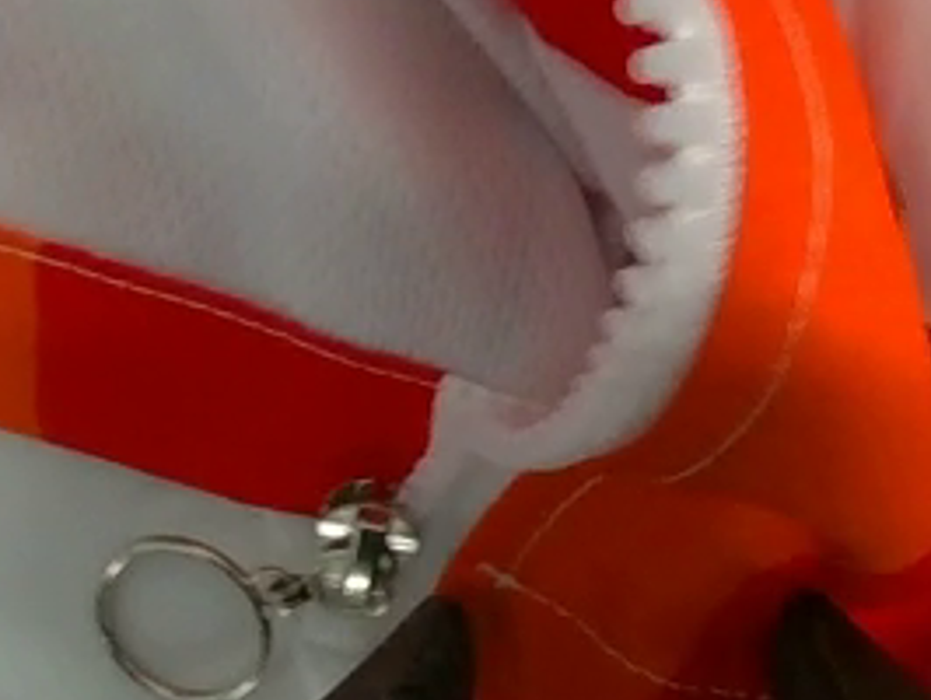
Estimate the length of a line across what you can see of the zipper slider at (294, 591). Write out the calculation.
True size ≈ 3.4 cm
Edges: (106, 641), (404, 563)
Size in the image = √((404 - 106)² + (641 - 563)²) = 308 px
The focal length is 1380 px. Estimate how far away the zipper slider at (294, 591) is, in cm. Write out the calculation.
Distance = focal length × true size / size in the image = 1380 × 3.4 / 308 = 15.2 cm
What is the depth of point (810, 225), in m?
0.103
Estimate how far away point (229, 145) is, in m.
0.136
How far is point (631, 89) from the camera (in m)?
0.118
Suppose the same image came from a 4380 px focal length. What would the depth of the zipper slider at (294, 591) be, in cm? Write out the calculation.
Distance = focal length × true size / size in the image = 4380 × 3.4 / 308 = 48.4 cm
